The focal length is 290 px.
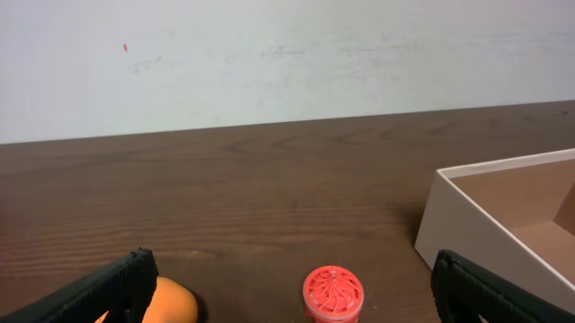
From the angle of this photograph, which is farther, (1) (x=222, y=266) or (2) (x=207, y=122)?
(2) (x=207, y=122)

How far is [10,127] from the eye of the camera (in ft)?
1.822

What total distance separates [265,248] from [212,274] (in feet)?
0.201

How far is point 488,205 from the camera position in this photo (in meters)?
0.306

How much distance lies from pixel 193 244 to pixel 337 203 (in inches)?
7.33

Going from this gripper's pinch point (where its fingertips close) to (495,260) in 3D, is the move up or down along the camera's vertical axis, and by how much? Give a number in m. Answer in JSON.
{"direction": "down", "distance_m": 0.040}

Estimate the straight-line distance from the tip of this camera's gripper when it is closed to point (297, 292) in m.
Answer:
0.202

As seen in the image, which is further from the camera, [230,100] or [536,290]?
[230,100]

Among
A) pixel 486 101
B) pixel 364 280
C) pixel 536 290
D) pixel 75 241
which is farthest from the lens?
pixel 486 101

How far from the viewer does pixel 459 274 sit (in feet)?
0.261

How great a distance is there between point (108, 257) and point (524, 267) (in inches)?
14.89

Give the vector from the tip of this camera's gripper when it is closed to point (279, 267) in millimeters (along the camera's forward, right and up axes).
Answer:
(207, -10, -76)

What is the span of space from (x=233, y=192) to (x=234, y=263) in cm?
12.6

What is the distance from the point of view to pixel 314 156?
49.6 cm

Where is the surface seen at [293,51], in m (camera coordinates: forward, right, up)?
(0.549, 0.006, 0.209)

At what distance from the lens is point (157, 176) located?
0.456m

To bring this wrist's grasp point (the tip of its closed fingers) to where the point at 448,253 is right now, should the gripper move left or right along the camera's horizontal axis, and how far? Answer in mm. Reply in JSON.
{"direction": "right", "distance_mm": 49}

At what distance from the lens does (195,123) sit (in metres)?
0.596

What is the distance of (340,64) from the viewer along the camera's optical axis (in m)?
0.572

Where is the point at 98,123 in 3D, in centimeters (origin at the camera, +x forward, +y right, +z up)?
(57.2, -37.9, 7.7)

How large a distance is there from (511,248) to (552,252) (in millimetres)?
169

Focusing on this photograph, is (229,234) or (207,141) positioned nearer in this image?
(229,234)

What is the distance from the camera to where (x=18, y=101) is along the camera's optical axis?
1.756 ft

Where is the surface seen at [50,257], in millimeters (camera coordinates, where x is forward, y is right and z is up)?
(319, -264, -105)

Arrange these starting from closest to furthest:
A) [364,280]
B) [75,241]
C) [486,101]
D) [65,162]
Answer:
[364,280] < [75,241] < [65,162] < [486,101]

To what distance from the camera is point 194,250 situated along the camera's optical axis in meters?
0.323

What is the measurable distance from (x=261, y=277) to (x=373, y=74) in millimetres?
464
